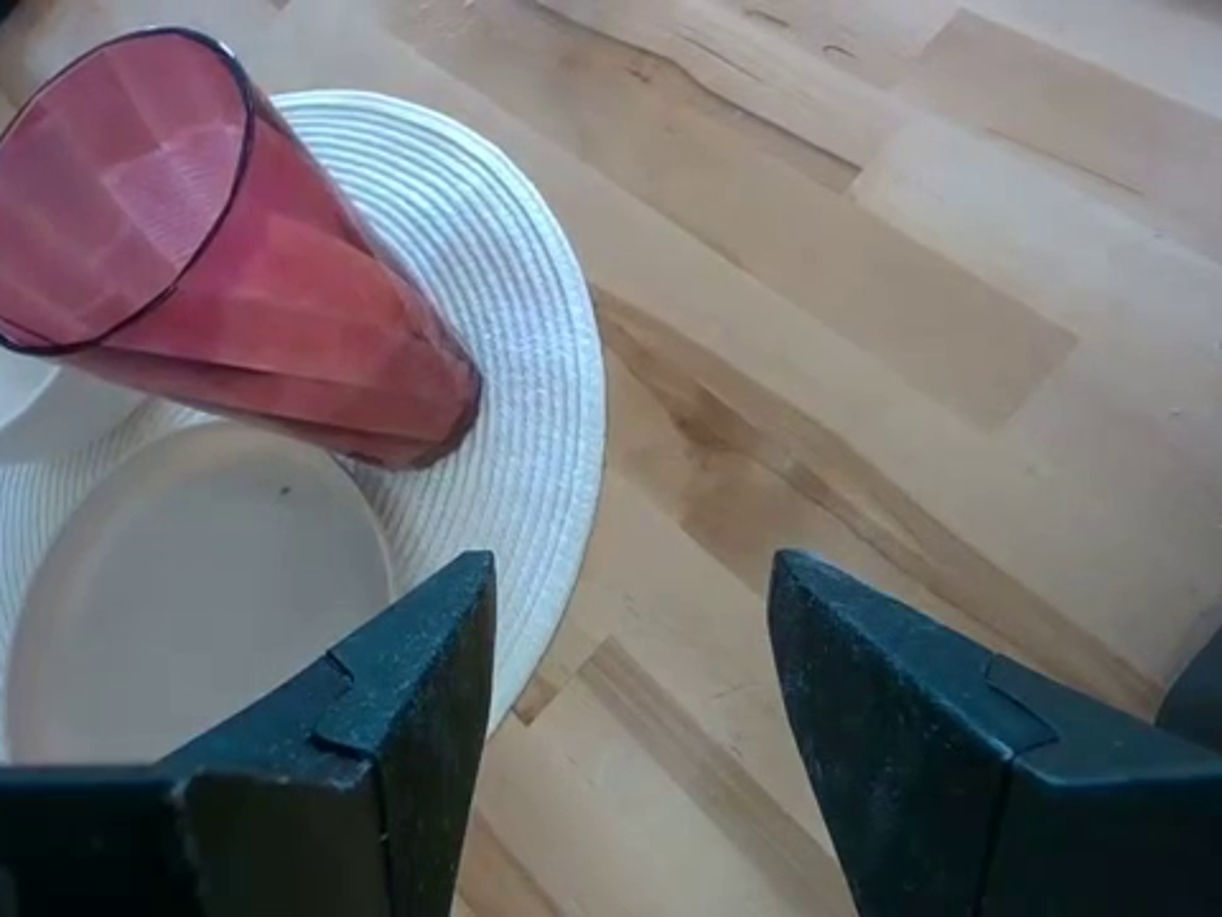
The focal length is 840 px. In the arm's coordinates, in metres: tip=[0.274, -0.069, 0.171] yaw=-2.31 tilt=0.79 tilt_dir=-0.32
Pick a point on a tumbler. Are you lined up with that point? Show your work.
Tumbler: pixel (222, 243)
Spot straight below the gripper: (818, 692)
Offset right in the picture ≈ -0.102 m
Offset up in the picture ≈ 0.088 m
Picture right, in the arm's axes = (cos(yaw), sin(yaw)) = (cos(-2.31), sin(-2.31)) = (-0.674, -0.739)
Picture up, in the arm's axes = (-sin(yaw), cos(yaw)) = (0.739, -0.674)
Move = offset right × picture right + offset up × picture up = -0.102 × (-0.674, -0.739) + 0.088 × (0.739, -0.674) = (0.134, 0.016) m
Goal = tip + move = (0.274, -0.069) + (0.134, 0.016) = (0.408, -0.053) m
Length of the move = √(0.134² + 0.016²) = 0.135 m
Lined up (within 0.02 m)? 0.135 ≥ 0.02, so no
